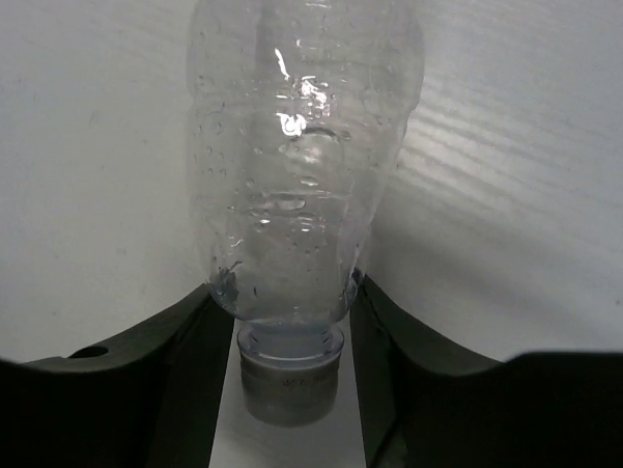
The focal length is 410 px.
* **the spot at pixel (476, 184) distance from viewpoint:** 142 mm
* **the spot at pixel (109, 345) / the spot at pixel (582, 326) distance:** 149 mm
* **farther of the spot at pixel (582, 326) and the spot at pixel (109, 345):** The spot at pixel (582, 326)
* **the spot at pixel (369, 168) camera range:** 141 mm
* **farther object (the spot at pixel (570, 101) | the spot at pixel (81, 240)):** The spot at pixel (81, 240)
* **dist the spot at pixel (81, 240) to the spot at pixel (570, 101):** 191 mm
